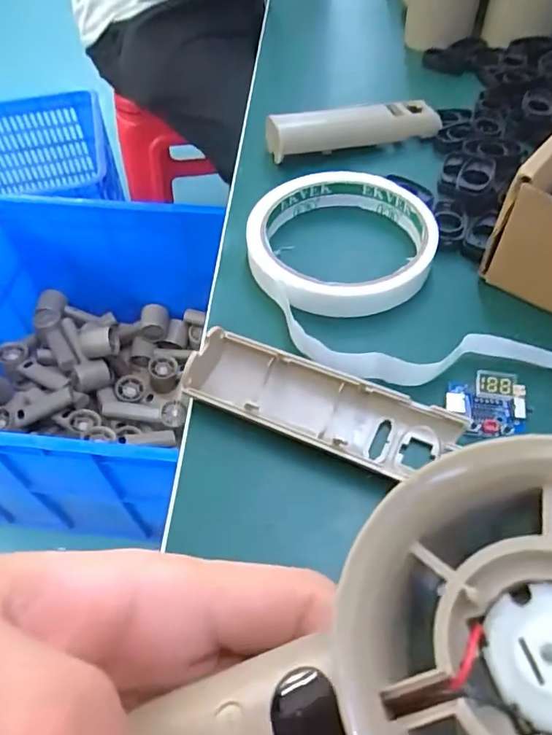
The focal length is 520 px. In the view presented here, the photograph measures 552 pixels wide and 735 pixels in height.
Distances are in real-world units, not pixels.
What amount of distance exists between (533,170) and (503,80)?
17.4cm

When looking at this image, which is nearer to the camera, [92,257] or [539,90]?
[539,90]

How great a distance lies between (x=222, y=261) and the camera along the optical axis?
0.268 metres

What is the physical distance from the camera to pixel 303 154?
1.011 feet

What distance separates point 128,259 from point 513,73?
0.757 meters

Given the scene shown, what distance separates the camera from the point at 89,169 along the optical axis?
130.5 centimetres

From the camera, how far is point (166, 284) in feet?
3.303

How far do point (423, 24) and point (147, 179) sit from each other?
1.104 meters

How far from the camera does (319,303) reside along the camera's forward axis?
237 millimetres

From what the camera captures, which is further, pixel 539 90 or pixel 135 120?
pixel 135 120

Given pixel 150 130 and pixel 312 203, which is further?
pixel 150 130

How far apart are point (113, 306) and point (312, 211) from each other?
846 millimetres

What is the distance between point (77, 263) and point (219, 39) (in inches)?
18.09

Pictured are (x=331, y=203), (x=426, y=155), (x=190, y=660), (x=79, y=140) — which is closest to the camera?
(x=190, y=660)

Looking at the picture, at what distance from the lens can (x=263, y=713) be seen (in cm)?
9.2

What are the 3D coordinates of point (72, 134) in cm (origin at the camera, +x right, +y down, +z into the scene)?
(-47.4, -54.3, 121.8)

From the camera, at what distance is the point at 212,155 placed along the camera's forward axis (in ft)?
2.884

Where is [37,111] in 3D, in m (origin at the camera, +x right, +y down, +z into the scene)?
(-0.526, -0.566, 1.154)

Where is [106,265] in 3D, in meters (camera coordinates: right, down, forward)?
(-0.319, -0.193, 0.983)

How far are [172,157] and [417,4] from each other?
957 mm

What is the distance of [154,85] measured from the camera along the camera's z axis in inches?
33.51

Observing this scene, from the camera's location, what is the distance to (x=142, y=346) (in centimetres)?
103.4

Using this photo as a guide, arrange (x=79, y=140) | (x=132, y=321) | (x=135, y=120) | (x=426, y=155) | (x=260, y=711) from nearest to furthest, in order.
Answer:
1. (x=260, y=711)
2. (x=426, y=155)
3. (x=135, y=120)
4. (x=132, y=321)
5. (x=79, y=140)
